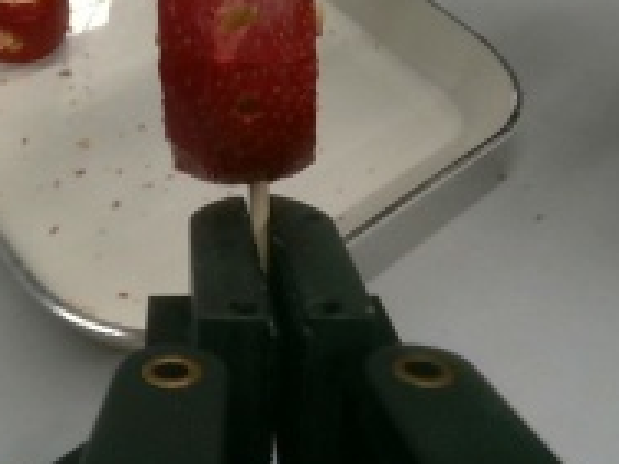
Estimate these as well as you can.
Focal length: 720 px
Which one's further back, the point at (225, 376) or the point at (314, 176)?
The point at (314, 176)
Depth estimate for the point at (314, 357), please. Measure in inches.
2.9 in
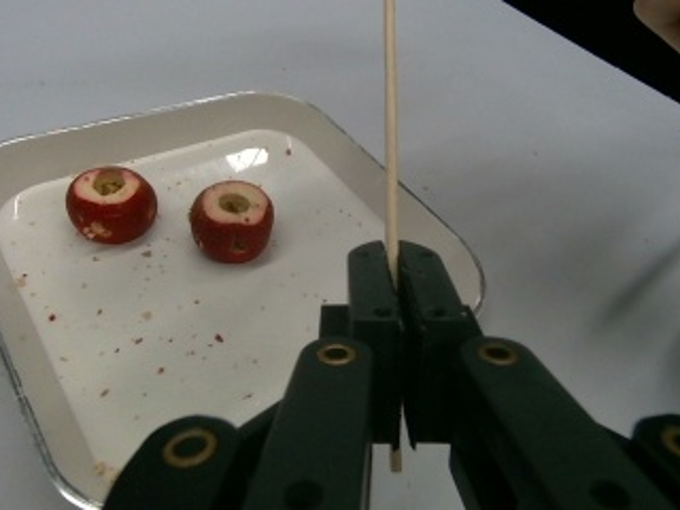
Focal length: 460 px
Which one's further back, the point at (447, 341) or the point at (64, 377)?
The point at (64, 377)
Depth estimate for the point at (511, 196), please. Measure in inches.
9.6 in
